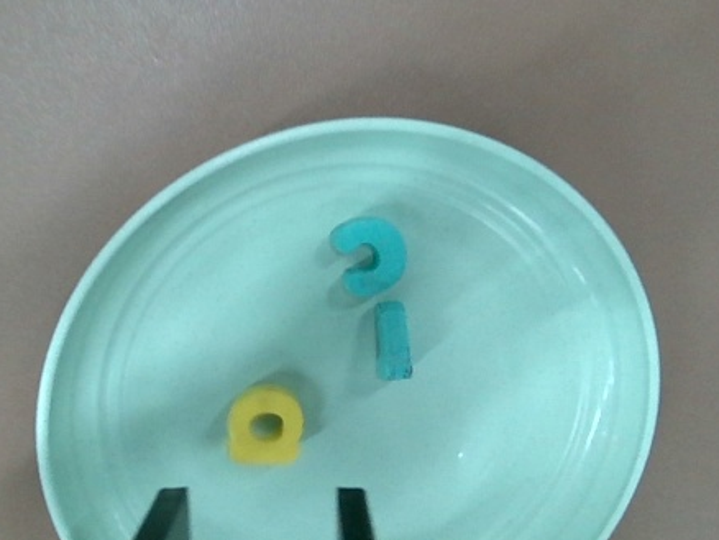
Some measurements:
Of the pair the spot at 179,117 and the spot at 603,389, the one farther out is the spot at 603,389.
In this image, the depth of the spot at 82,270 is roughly 7.6in.
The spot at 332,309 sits 8.2in from the camera.
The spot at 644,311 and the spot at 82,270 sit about 7.0in from each other.
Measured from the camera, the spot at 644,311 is 8.2in away.
